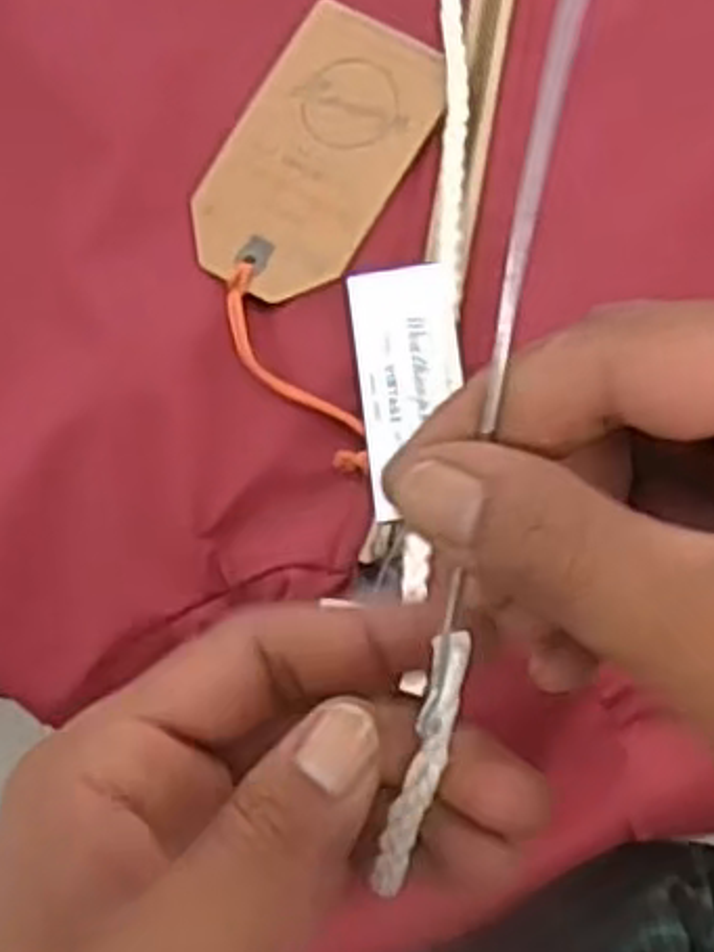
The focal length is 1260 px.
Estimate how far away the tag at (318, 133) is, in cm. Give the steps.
Opposite edges: (383, 24), (218, 280)
True span: about 9.9 cm
Apparent span = sqrt((383 - 218)^2 + (280 - 24)^2) = 305 px
Distance from the camera = focal length * true span / apparent span = 1260 * 9.9 / 305 = 40.9 cm
